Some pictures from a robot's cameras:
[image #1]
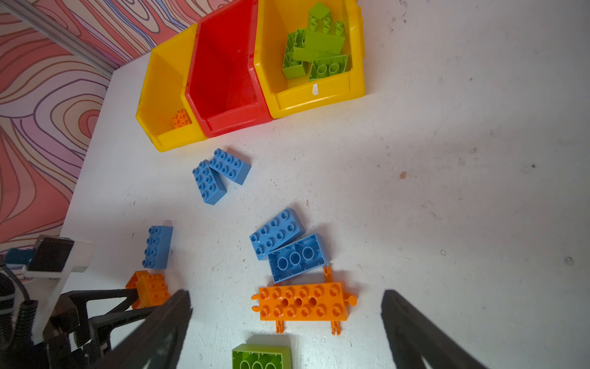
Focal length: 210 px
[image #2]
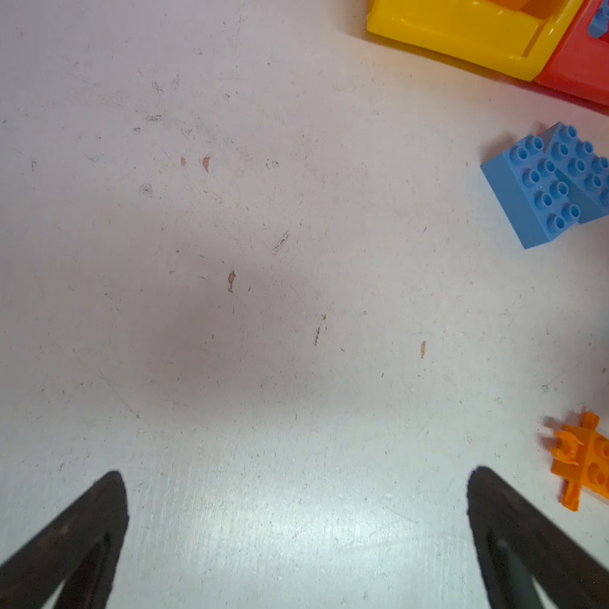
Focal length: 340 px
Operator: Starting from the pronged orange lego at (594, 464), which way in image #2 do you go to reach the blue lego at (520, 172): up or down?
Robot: up
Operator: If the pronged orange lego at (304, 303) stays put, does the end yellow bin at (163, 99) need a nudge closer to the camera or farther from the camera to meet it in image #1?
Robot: closer
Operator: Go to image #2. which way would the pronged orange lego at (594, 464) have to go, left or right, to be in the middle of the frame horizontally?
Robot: left
